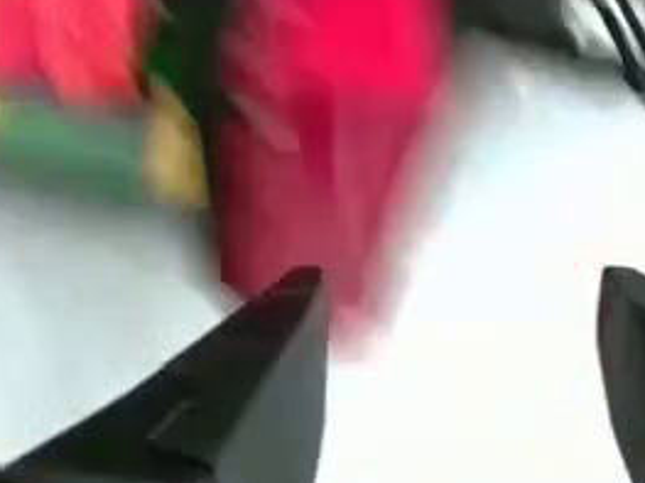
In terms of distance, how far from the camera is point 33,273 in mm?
350

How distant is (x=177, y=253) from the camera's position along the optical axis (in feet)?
1.192

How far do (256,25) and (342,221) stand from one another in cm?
4.1

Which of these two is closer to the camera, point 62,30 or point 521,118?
point 62,30

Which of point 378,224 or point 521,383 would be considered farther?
point 521,383

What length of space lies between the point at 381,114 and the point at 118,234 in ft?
0.800

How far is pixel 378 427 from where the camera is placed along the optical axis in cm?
33.0

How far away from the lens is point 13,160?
1.126 ft

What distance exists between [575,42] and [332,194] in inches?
14.57

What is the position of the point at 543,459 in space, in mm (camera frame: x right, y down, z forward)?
(91, 90, 330)

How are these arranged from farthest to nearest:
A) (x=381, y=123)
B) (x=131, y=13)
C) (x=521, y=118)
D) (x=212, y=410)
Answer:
(x=521, y=118) → (x=131, y=13) → (x=381, y=123) → (x=212, y=410)

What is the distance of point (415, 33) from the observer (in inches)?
5.71

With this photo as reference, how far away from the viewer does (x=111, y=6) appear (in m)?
0.328

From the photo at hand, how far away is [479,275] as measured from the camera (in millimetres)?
377

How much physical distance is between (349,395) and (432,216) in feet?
0.344

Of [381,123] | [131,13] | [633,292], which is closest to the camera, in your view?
[633,292]

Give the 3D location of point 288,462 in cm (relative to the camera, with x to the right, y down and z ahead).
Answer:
(-0.4, 2.4, 8.9)

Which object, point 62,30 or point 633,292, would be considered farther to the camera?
point 62,30

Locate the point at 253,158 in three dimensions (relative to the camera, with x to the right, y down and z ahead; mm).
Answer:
(-13, -16, 149)

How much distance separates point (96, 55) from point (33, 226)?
8.5cm

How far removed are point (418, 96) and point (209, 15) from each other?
0.040 meters

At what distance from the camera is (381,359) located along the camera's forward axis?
347mm

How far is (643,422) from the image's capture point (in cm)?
9.0
